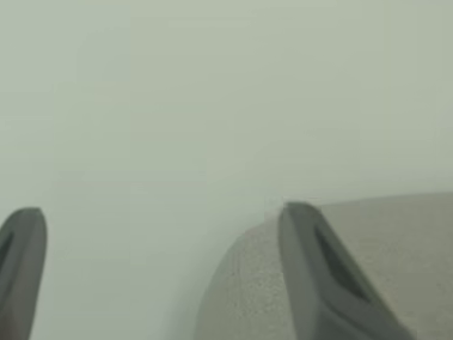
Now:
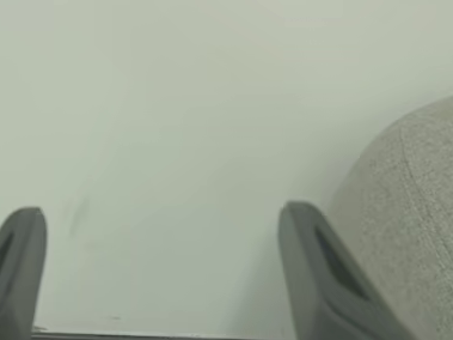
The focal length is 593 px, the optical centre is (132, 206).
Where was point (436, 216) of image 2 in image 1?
[237, 315]
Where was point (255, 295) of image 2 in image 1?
out of view
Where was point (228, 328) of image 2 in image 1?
out of view
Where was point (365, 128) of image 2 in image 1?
[225, 232]
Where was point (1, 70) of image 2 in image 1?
out of view
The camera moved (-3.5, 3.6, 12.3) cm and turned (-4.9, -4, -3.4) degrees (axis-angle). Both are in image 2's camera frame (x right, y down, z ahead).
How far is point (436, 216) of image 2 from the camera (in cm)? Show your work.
Same point in image 1: (237, 315)
Lens distortion: small
Corrected for the turn = (237, 315) rotated by (4.9, 4, 3.4) degrees = (273, 272)
Parallax in x = 273 - 436 = -163 px
Pixels from centre = 273 - 132 = 141 px
Depth = (focal length * move right - pixels from centre * move ahead) / parallax = (593 * (-3.5) - 141 * 12.3) / (-163) = (-2075.5 - 1734.3) / (-163) = -3809.8 / (-163) = 23.4 cm
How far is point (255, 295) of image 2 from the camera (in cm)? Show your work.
Same point in image 1: out of view, so can't triangulate
Estimated depth: about 49.2 cm
